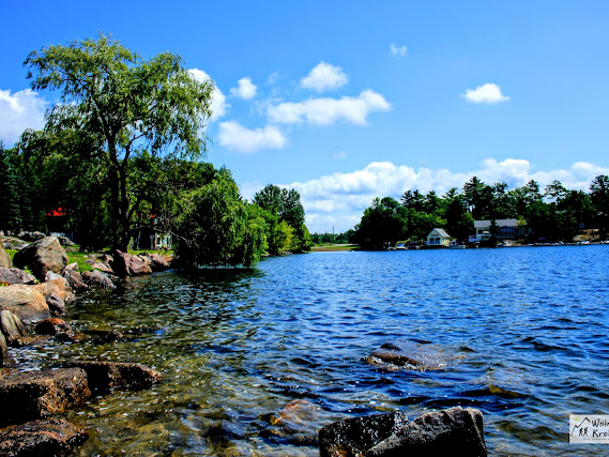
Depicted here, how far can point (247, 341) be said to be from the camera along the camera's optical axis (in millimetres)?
12086

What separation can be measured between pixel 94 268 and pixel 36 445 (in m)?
27.0

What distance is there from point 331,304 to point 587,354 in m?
11.9

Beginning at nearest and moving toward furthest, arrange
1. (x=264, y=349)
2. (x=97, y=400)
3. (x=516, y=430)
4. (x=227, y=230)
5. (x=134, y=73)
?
(x=516, y=430) → (x=97, y=400) → (x=264, y=349) → (x=134, y=73) → (x=227, y=230)

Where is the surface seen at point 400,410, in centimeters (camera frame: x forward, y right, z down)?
(697, 164, 311)

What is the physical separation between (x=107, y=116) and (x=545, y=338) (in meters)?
29.2

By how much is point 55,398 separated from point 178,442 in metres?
2.57

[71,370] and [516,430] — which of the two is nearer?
[516,430]

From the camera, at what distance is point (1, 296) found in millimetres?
13427

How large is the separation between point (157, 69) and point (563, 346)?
29.8 m

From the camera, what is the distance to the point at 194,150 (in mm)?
31872

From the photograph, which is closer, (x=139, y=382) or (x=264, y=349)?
(x=139, y=382)

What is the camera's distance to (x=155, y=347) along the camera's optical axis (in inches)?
433

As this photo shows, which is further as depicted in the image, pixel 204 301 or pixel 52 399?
pixel 204 301

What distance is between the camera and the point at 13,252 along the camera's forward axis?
26.0 m

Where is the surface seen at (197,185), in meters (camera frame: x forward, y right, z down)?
(39.86, -10.48, -4.18)

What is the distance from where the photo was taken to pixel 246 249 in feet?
128

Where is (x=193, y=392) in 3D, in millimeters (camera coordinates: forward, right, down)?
(7795, -2131, 3134)

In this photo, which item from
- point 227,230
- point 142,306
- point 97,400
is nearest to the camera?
point 97,400

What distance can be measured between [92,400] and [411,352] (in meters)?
7.19

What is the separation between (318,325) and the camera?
14876 millimetres

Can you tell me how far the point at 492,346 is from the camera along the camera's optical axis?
11.4m

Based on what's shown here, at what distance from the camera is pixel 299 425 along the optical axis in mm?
6362
